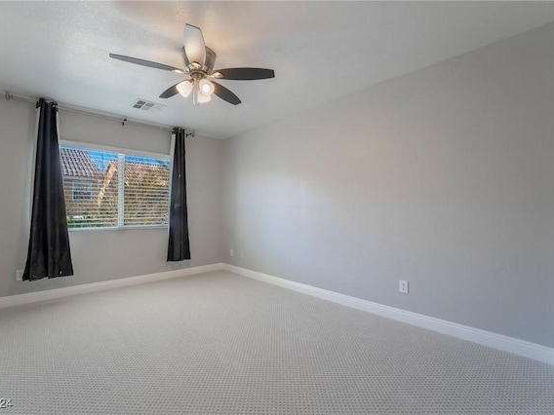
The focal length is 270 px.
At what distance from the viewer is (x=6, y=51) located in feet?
7.53

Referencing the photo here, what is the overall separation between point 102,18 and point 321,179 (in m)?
2.65

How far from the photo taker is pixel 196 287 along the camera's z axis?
393 cm

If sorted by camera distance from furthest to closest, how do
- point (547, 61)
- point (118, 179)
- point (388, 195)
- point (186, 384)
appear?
point (118, 179) → point (388, 195) → point (547, 61) → point (186, 384)

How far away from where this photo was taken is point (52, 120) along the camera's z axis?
3.37 m

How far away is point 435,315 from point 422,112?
1938 mm

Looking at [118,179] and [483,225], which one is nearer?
[483,225]

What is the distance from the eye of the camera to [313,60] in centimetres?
254

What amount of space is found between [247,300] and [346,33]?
9.72 feet

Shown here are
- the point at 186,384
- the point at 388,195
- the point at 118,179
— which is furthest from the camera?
the point at 118,179

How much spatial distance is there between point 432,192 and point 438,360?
4.69 feet

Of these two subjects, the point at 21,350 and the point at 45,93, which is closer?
the point at 21,350

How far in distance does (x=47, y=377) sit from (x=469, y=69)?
4025 millimetres

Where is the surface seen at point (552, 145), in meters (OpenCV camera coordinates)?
(2.01, -0.45, 2.06)

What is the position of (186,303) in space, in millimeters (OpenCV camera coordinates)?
(-1092, 1160, 3282)

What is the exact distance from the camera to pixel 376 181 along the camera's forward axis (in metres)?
3.03

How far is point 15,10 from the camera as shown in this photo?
6.05ft

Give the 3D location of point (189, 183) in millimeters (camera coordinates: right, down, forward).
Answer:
(-1541, -421, 4789)

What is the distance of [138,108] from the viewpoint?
12.0 feet

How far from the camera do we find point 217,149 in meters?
5.19

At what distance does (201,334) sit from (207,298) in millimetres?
1015

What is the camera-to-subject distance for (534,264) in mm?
2138

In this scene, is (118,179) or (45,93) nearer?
(45,93)
